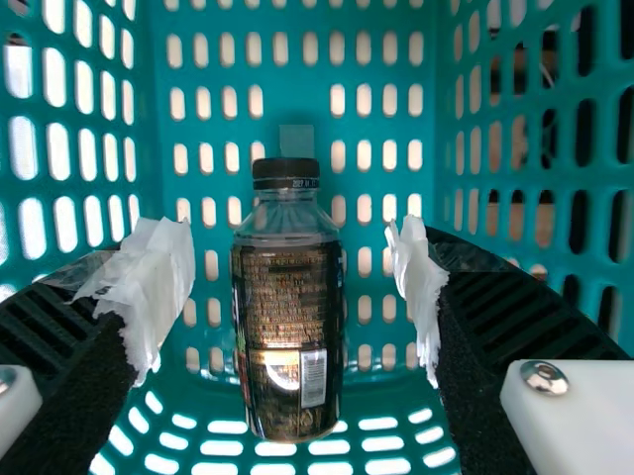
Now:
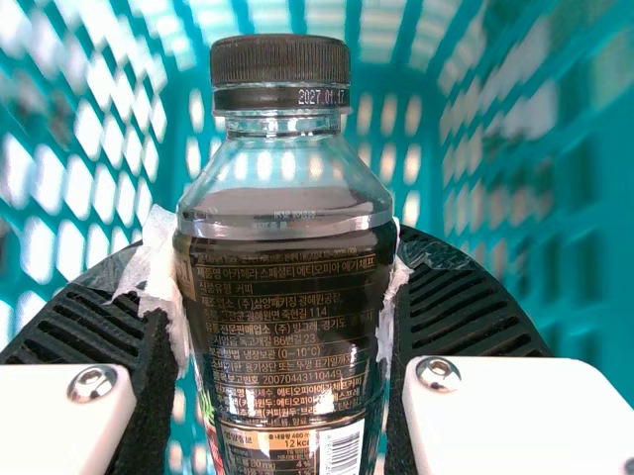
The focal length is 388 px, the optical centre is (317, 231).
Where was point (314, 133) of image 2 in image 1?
moved
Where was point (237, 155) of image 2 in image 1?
moved
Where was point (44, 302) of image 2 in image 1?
[40, 205]
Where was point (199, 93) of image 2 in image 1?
out of view
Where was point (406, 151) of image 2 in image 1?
[410, 31]
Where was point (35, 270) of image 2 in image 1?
[23, 169]
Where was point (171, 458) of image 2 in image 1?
[188, 361]
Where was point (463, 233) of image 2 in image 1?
[476, 113]
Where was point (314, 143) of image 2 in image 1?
moved
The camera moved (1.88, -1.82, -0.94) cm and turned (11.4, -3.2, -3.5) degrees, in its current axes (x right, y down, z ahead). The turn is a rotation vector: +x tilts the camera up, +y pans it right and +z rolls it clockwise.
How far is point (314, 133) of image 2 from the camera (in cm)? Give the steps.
Same point in image 1: it moved, so can't triangulate
Depth by eye: about 10.0 cm
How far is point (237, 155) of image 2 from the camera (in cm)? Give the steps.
Same point in image 1: it moved, so can't triangulate
Depth by eye: about 10.1 cm
